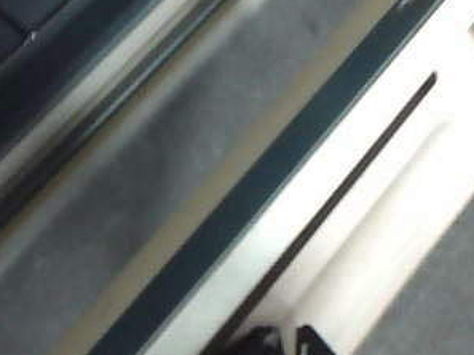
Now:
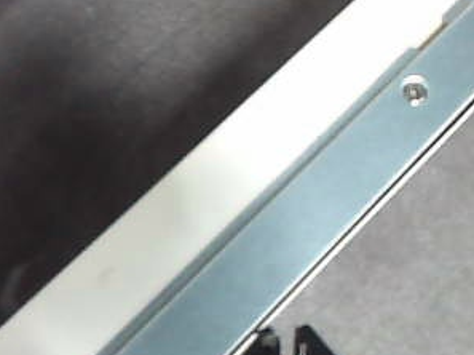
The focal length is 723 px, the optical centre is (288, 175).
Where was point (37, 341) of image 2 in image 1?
out of view
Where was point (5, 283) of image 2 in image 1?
out of view
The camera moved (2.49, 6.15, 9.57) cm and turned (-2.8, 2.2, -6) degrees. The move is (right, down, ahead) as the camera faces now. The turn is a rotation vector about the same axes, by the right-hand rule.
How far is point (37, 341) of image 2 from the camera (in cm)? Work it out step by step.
Match in image 1: out of view, so can't triangulate
Estimated depth ≈ 16.0 cm
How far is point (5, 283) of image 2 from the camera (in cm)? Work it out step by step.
Match in image 1: out of view, so can't triangulate
Estimated depth ≈ 19.6 cm
